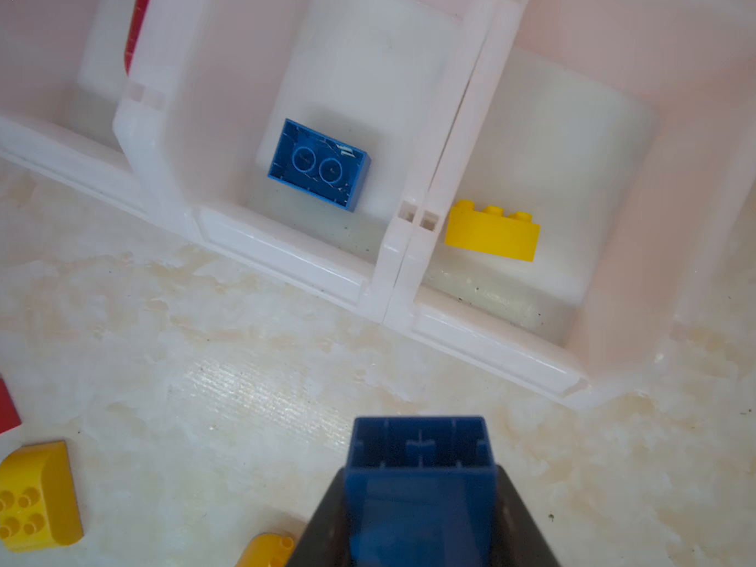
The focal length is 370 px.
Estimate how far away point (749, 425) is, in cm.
23.4
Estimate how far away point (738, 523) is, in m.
0.238
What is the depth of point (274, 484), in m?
0.244
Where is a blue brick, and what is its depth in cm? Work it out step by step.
Pixel: (422, 470)
Edges: (347, 505), (493, 505)
Size in pixels = 493 − 347 = 146 px
True size ≈ 3.1 cm
Distance from the camera = focal length × true size ÷ size in pixels = 370 × 3.1 ÷ 146 = 7.9 cm
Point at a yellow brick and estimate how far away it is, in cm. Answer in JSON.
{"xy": [36, 509], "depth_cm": 22.9}
